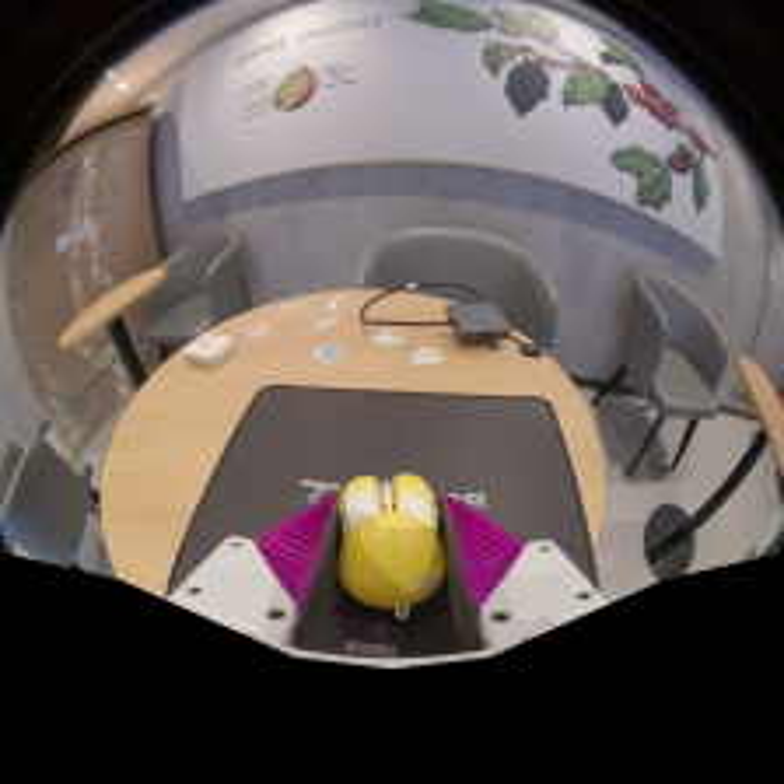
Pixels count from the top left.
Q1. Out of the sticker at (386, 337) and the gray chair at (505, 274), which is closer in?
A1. the sticker

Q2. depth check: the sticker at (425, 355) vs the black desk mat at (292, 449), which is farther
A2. the sticker

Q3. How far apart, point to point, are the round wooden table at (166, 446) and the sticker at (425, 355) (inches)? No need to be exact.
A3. approximately 12 inches

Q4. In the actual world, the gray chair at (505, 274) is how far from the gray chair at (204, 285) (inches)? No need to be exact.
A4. approximately 64 inches

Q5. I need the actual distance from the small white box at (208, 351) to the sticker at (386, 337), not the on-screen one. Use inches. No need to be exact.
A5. approximately 9 inches

